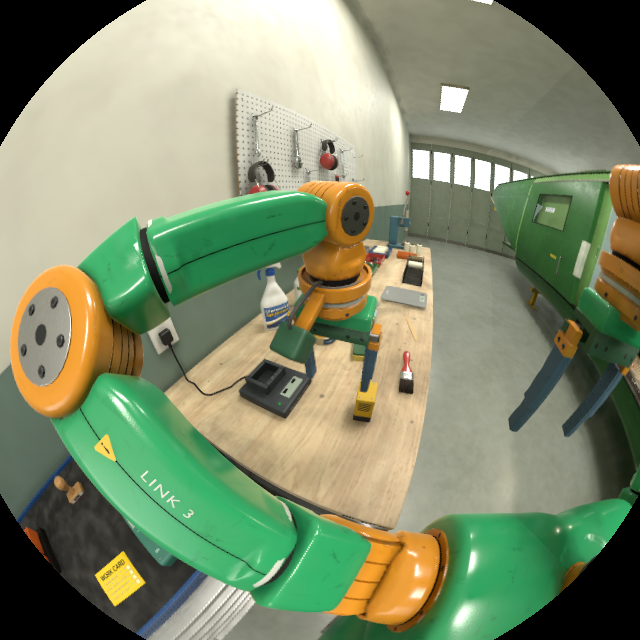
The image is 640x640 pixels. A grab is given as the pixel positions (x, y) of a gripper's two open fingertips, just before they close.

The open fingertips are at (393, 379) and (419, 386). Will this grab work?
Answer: Yes

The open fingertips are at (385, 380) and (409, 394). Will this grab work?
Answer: No

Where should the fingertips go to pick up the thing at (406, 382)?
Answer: [[394, 369], [418, 381]]

